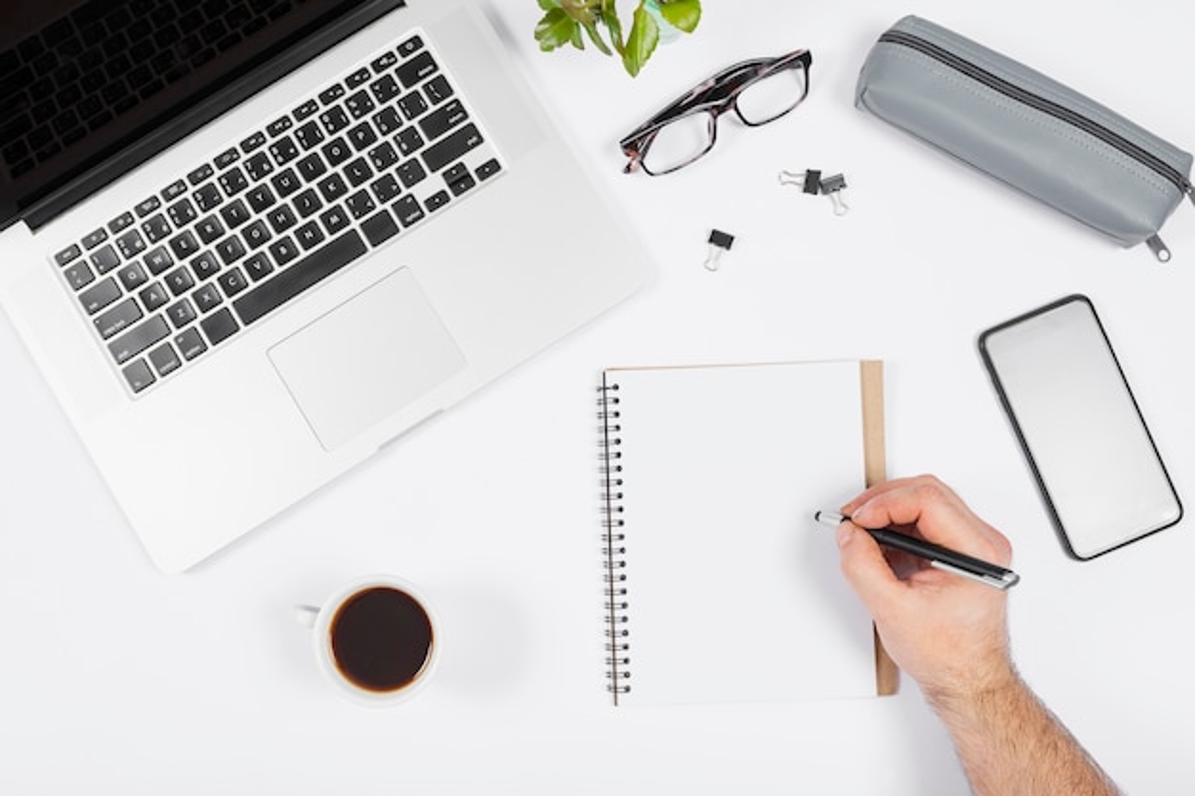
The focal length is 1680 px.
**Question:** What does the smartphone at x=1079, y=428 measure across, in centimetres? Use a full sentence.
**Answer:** Width-wise, the smartphone at x=1079, y=428 comes in at 7.7 centimetres.

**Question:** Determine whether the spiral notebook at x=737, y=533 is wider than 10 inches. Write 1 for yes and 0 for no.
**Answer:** 0

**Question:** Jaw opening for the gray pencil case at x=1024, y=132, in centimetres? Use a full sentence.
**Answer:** To grasp the gray pencil case at x=1024, y=132, the gripper must open about 6.7 centimetres.

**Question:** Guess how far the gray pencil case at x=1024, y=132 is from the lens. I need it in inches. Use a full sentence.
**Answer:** The gray pencil case at x=1024, y=132 appears at a camera distance of 40.9 inches.

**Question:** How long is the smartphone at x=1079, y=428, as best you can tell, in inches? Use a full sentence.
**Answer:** Taking its longest dimension, the smartphone at x=1079, y=428 measures about 6.2 inches.

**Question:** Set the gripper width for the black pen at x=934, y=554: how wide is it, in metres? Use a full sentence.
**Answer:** A grasp on the black pen at x=934, y=554 requires a jaw opening of about 0.013 metres.

